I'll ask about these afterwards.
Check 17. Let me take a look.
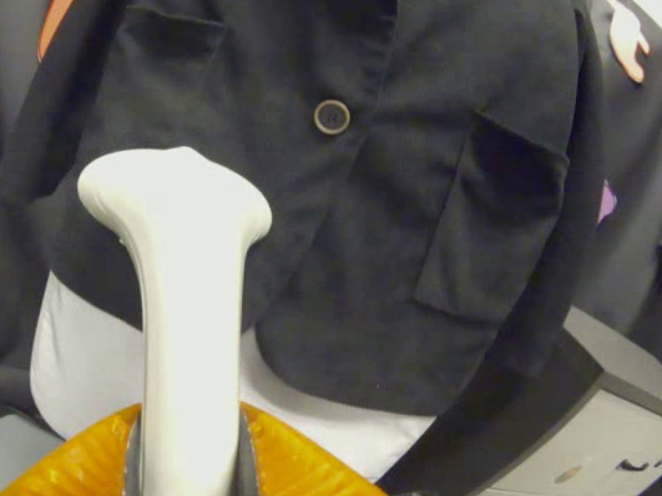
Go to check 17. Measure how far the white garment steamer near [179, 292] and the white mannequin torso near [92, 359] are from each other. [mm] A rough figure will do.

179 mm

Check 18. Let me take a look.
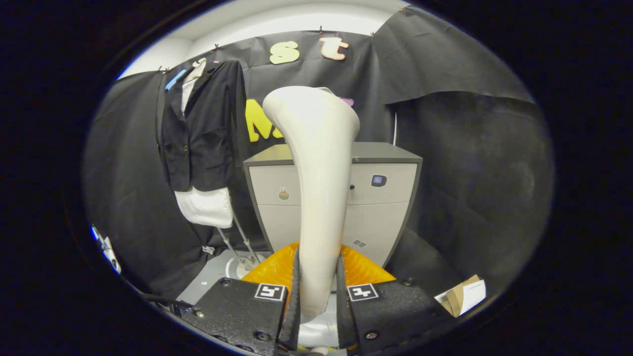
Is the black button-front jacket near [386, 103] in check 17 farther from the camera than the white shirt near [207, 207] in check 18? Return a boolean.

false

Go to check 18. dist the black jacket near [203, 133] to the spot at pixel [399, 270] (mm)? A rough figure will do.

1265 mm

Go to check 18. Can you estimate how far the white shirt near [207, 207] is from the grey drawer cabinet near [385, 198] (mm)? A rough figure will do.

655 mm

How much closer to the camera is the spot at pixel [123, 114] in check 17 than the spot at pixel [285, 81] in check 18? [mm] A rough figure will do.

541 mm

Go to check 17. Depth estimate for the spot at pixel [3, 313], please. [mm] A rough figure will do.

839 mm

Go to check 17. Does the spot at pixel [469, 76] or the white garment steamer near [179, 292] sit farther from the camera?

the spot at pixel [469, 76]

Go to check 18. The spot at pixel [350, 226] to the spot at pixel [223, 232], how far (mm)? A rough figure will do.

833 mm

